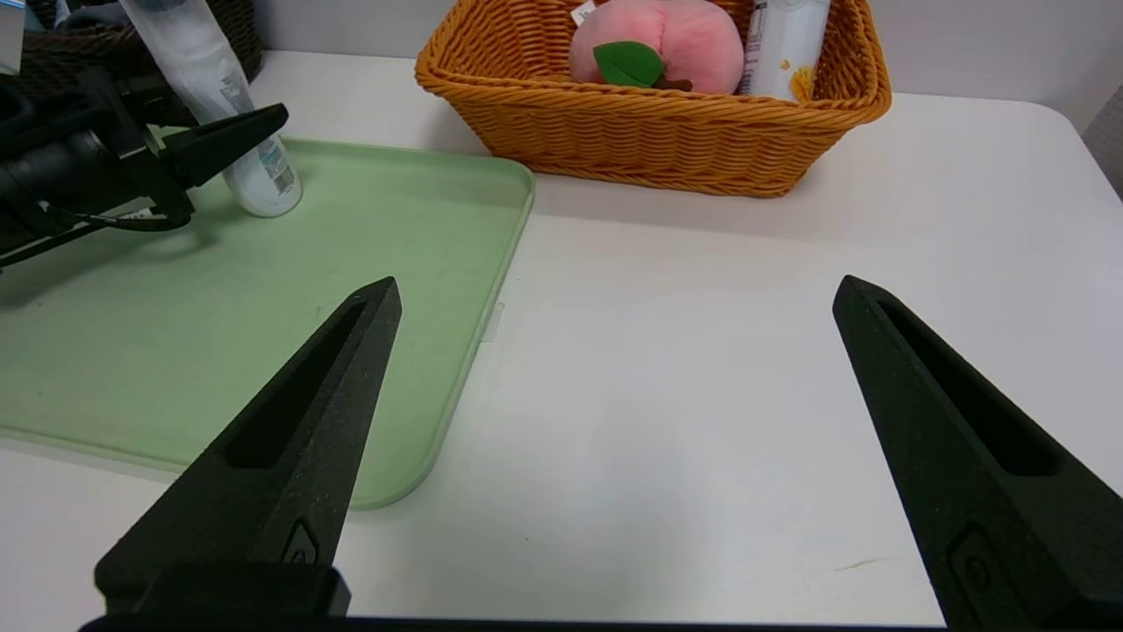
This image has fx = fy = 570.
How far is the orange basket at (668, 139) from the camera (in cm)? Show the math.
Actual size ≈ 26.2 cm
Edge pixels: (445, 98), (890, 98)
Apparent size = 890 − 445 = 445 px
Distance from the camera = focal length × actual size / apparent size = 570 × 26.2 / 445 = 33.6 cm
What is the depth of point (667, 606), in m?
0.23
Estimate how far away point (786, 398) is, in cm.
30.0
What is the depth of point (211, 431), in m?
0.29
